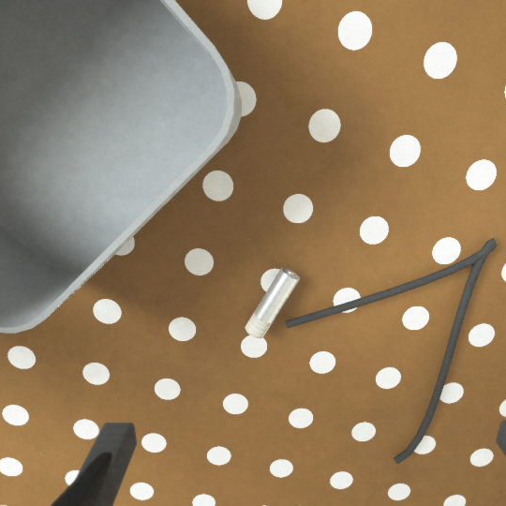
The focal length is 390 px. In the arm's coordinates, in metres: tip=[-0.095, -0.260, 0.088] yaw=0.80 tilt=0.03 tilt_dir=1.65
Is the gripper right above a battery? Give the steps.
Battery: pixel (272, 303)
Where the gripper would land: (283, 252)
Offset right in the picture ≈ -0.008 m
Offset up in the picture ≈ -0.030 m
Picture right, in the arm's axes = (cos(yaw), sin(yaw)) = (cos(0.80), sin(0.80)) = (0.697, 0.717)
Picture up, in the arm's axes = (-sin(yaw), cos(yaw)) = (-0.717, 0.697)
Move = offset right × picture right + offset up × picture up = -0.008 × (0.697, 0.717) + (-0.030) × (-0.717, 0.697) = (0.016, -0.027) m
Goal = tip + move = (-0.095, -0.260) + (0.016, -0.027) = (-0.079, -0.287) m
Distance to move = √(0.016² + (-0.027)²) = 0.031 m
Lined up (within 0.02 m)? 0.031 ≥ 0.02, so no
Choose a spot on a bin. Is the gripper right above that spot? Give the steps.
Bin: pixel (61, 142)
Where the gripper would land: (283, 252)
Offset right in the picture ≈ -0.131 m
Offset up in the picture ≈ 0.069 m
Picture right, in the arm's axes = (cos(yaw), sin(yaw)) = (cos(0.80), sin(0.80)) = (0.697, 0.717)
Picture up, in the arm's axes = (-sin(yaw), cos(yaw)) = (-0.717, 0.697)
Move = offset right × picture right + offset up × picture up = -0.131 × (0.697, 0.717) + 0.069 × (-0.717, 0.697) = (-0.141, -0.046) m
Goal = tip + move = (-0.095, -0.260) + (-0.141, -0.046) = (-0.236, -0.306) m
Distance to move = √((-0.141)² + (-0.046)²) = 0.148 m
Lined up (within 0.02 m)? 0.148 ≥ 0.02, so no
